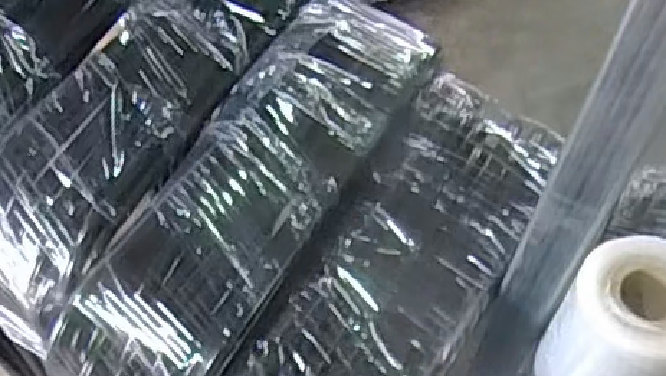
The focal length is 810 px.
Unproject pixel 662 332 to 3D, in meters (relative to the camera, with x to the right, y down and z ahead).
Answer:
(0.143, 0.064, 0.372)

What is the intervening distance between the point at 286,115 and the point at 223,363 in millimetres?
170

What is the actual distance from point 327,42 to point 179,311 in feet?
0.715

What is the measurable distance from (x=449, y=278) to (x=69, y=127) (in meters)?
0.268

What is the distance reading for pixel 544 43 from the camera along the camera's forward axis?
1807 mm

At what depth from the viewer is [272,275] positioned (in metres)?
0.468

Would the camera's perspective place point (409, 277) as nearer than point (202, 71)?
Yes

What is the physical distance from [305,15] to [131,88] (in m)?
0.138

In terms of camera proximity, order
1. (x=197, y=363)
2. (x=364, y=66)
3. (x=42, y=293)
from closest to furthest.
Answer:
(x=197, y=363), (x=42, y=293), (x=364, y=66)

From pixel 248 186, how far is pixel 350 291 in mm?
91

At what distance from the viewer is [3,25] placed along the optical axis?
577mm

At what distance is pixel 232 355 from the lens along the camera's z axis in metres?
0.449

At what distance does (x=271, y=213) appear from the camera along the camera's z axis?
488 millimetres

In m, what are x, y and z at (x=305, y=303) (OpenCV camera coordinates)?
(-0.016, 0.066, 0.460)

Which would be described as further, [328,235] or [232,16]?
[232,16]

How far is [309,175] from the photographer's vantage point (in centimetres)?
50.4

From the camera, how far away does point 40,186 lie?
0.514 meters

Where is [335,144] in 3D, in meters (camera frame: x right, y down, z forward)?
(0.001, -0.027, 0.518)

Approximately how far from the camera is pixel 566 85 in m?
1.807

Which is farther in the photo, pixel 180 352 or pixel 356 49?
pixel 356 49

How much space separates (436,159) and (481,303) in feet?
0.330

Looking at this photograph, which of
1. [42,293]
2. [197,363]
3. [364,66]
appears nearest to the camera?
[197,363]

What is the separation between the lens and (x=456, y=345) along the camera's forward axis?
45.9 centimetres
